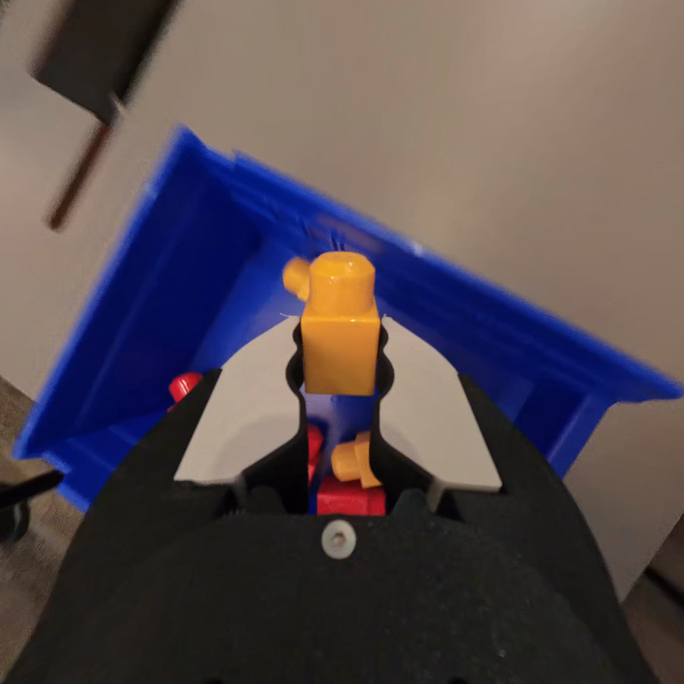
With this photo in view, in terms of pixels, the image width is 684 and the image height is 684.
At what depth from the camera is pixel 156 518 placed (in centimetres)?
5.5

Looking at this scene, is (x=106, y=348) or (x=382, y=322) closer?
(x=382, y=322)

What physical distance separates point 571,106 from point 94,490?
0.430m

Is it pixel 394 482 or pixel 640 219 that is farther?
pixel 640 219

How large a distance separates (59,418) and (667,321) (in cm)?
42.9

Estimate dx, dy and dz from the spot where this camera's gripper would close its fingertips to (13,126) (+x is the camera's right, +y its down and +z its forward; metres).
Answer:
(-0.331, -0.207, 0.146)

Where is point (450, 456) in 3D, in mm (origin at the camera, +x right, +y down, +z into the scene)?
(26, 27, 68)

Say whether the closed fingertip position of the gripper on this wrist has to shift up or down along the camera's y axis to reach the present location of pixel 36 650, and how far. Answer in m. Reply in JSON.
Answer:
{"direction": "down", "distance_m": 0.053}

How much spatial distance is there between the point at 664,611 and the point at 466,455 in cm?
134.8

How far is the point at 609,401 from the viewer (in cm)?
17.2

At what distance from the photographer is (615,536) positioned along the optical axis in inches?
8.64

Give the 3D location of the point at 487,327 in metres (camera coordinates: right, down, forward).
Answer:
(0.088, -0.009, 0.174)

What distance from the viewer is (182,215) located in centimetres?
17.9

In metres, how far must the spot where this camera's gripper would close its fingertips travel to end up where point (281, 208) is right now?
0.086

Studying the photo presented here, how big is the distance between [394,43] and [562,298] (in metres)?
0.254

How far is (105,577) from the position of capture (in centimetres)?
4.7

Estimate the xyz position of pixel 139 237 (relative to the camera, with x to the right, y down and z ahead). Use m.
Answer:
(-0.115, -0.060, 0.164)

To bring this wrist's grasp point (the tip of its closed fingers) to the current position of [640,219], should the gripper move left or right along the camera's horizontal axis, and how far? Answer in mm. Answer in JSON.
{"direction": "right", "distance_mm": 230}

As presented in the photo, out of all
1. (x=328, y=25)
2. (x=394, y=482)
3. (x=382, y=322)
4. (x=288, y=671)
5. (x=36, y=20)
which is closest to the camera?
(x=288, y=671)

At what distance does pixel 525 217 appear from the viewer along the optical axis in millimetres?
231

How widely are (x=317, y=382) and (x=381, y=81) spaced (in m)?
0.271

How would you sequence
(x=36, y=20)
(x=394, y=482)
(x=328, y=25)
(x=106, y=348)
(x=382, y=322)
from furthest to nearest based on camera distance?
(x=36, y=20)
(x=328, y=25)
(x=106, y=348)
(x=382, y=322)
(x=394, y=482)

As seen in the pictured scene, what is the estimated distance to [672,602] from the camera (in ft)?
2.602

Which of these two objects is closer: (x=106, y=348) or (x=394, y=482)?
(x=394, y=482)

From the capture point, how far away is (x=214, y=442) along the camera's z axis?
0.227 ft

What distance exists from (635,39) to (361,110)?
21.3cm

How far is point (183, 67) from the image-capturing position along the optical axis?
26.6cm
